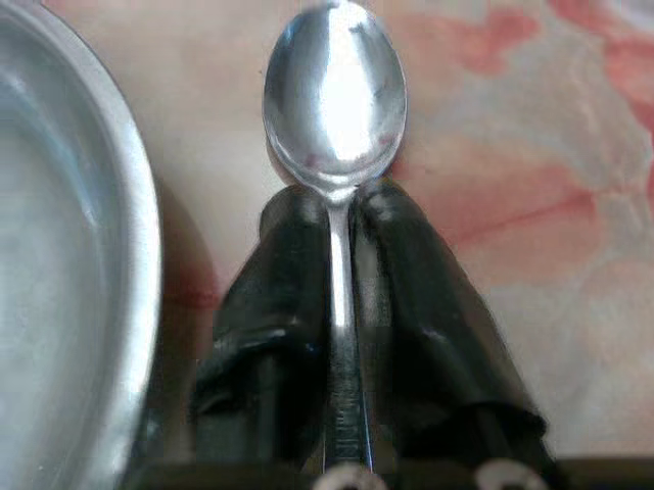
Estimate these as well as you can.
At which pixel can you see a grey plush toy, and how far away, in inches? No grey plush toy in this image
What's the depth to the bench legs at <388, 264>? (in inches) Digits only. Not in frame
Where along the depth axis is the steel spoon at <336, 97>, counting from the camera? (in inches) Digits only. 4.5
